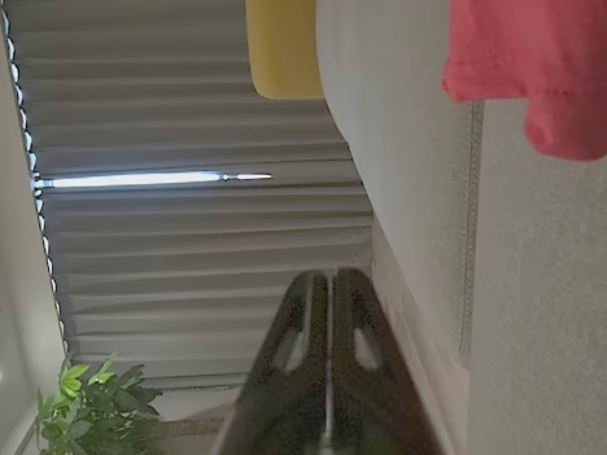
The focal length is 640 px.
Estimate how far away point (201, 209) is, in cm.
384.3
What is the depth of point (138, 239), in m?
3.891
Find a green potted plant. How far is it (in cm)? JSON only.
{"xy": [95, 416], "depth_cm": 335.2}
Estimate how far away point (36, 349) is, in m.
4.079
